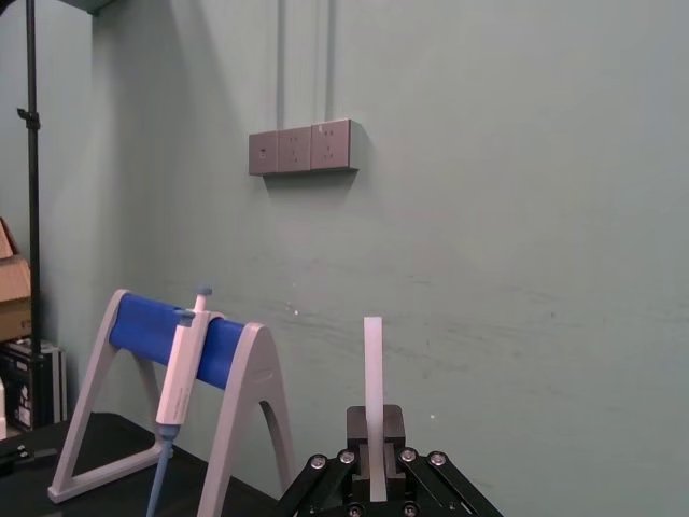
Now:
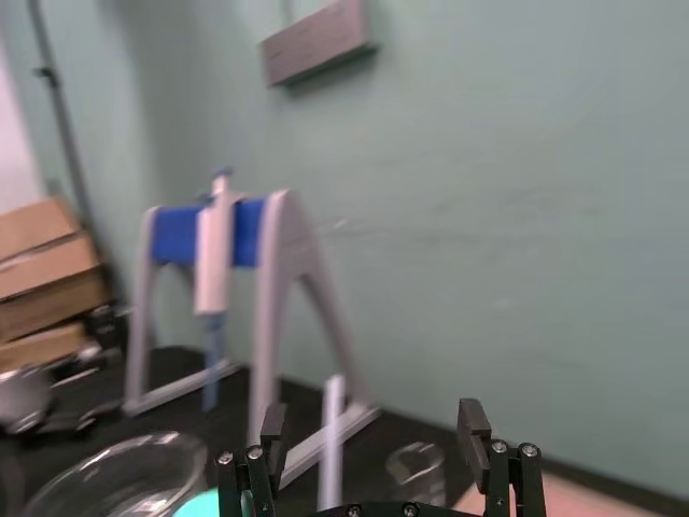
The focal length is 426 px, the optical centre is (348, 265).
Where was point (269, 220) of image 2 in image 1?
[242, 351]
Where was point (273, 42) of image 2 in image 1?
[261, 139]
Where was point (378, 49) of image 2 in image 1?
[356, 171]
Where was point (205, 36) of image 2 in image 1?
[196, 110]
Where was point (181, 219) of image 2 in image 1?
[147, 311]
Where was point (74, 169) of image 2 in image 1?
[34, 209]
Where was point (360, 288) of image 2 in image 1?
[304, 378]
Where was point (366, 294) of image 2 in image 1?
[310, 385]
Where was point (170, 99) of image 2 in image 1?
[148, 156]
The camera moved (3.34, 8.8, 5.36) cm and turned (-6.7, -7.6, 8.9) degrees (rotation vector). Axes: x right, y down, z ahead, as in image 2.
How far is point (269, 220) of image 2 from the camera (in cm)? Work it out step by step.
Same point in image 1: (242, 351)
Lens distortion: small
With the camera's turn undone = (242, 351) rotated by (6.7, 7.6, -8.9) degrees = (312, 309)
Parallax in y = 309 − 220 = 89 px
Pixels from centre = 309 − 265 = 44 px
Depth = (focal length × move down − pixels from centre × move ahead) ÷ parallax = (426 × 8.8 − 44 × 5.36) ÷ 89 = (3748.8 − 235.84) ÷ 89 = 3512.96 ÷ 89 = 39.5 cm
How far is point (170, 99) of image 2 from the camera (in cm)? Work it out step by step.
Same point in image 1: (148, 156)
Lens distortion: small
With the camera's turn undone = (148, 156) rotated by (6.7, 7.6, -8.9) degrees = (190, 137)
Parallax in y = 137 − 99 = 38 px
Pixels from centre = 137 − 265 = -128 px
Depth = (focal length × move down − pixels from centre × move ahead) ÷ parallax = (426 × 8.8 − (-128) × 5.36) ÷ 38 = (3748.8 − (-686.08)) ÷ 38 = 4434.88 ÷ 38 = 116.7 cm
